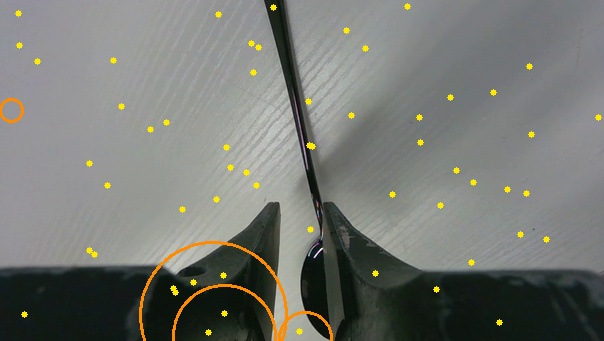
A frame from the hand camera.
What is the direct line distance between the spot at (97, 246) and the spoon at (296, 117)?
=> 17.1cm.
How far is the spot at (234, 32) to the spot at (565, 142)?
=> 15.3cm.
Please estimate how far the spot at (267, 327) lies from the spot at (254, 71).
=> 11.2cm.
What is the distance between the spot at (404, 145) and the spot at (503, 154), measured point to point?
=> 4.2cm.
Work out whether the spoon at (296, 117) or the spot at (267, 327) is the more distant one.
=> The spoon at (296, 117).
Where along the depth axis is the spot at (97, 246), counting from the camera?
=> 21.8cm.
